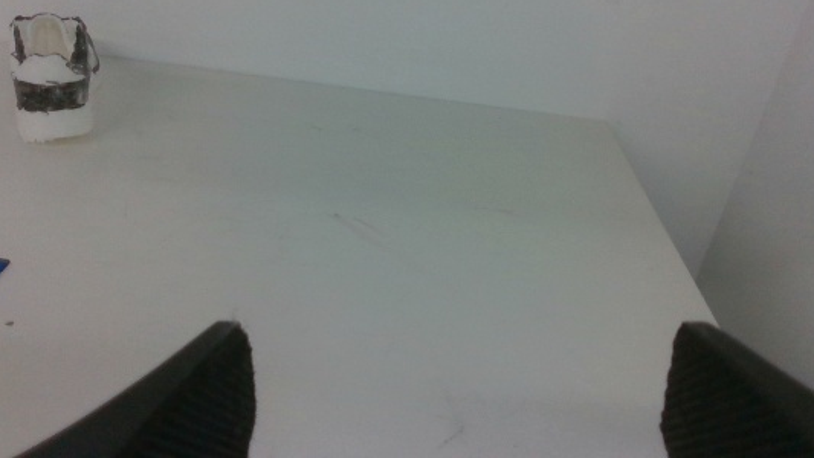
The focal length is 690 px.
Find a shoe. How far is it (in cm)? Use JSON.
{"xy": [51, 77], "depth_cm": 45.8}
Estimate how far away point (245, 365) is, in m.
0.11
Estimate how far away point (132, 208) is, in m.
0.43
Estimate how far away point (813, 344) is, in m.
0.54
